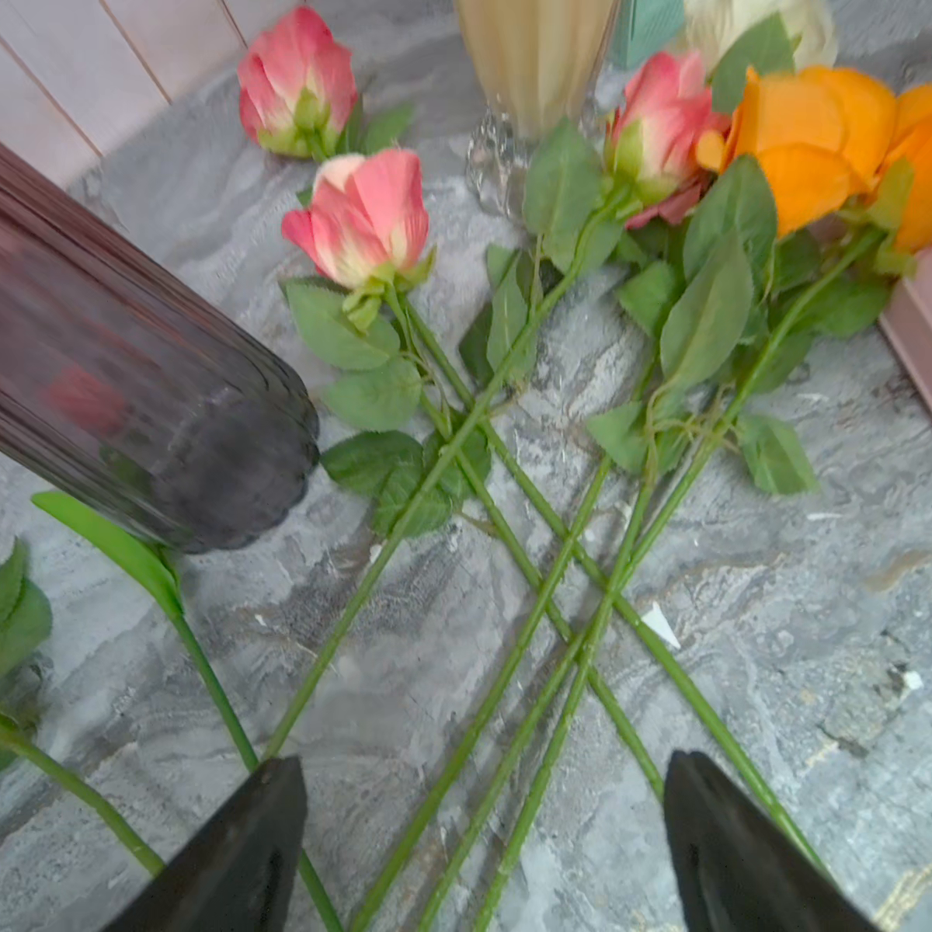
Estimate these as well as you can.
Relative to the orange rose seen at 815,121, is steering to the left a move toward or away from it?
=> away from
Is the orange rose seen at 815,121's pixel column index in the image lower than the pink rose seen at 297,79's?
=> no
